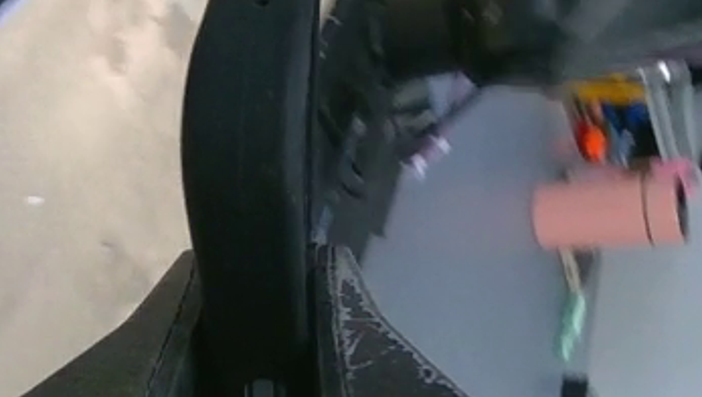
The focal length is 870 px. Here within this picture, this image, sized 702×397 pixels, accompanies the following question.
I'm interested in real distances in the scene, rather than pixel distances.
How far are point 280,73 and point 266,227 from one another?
0.050ft

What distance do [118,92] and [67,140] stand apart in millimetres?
38

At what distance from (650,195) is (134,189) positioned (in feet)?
1.85

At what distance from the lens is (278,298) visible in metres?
0.09

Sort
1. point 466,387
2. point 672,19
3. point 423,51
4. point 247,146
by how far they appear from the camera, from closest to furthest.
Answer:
point 247,146 < point 672,19 < point 423,51 < point 466,387

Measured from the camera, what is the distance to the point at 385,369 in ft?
0.30

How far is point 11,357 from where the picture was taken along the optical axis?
0.32m

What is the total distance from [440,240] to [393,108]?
11.9cm

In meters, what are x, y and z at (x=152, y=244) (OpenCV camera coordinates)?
(-0.091, 0.020, 0.396)

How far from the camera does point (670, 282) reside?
105.91 inches

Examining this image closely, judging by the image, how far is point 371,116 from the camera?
0.57 metres

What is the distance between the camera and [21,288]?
1.080ft

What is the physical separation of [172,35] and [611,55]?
31.3cm

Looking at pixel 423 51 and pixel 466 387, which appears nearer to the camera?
pixel 423 51

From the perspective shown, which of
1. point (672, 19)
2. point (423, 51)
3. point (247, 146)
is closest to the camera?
point (247, 146)

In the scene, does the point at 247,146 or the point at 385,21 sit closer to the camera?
the point at 247,146

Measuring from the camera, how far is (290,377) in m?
0.10

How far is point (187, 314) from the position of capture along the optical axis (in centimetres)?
11.0

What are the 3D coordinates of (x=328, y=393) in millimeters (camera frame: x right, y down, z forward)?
(-2, 19, 88)

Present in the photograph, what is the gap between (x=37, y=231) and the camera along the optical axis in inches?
13.25

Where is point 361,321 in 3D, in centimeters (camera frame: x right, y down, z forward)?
(0.1, 1.5, 10.9)

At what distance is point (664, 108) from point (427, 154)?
939 mm
